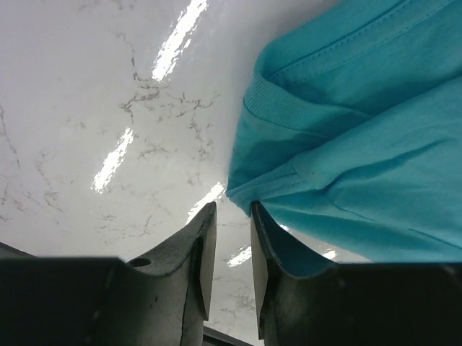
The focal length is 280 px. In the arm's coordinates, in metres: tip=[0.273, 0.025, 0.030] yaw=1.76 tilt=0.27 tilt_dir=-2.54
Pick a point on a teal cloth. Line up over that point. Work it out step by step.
Teal cloth: at (347, 151)
Where the gripper would land: (234, 194)
Gap right in the picture ≈ 0.052 m
Gap up in the picture ≈ 0.037 m
Picture right, in the arm's axes = (cos(yaw), sin(yaw)) = (cos(1.76), sin(1.76)) = (-0.188, 0.982)
Picture up, in the arm's axes = (-sin(yaw), cos(yaw)) = (-0.982, -0.188)
Move = gap right × picture right + gap up × picture up = 0.052 × (-0.188, 0.982) + 0.037 × (-0.982, -0.188) = (-0.046, 0.044) m
Target = tip + move = (0.273, 0.025) + (-0.046, 0.044) = (0.227, 0.069) m
Distance to move = √((-0.046)² + 0.044²) = 0.064 m
Lined up before the move (within 0.02 m)? 0.064 ≥ 0.02, so no
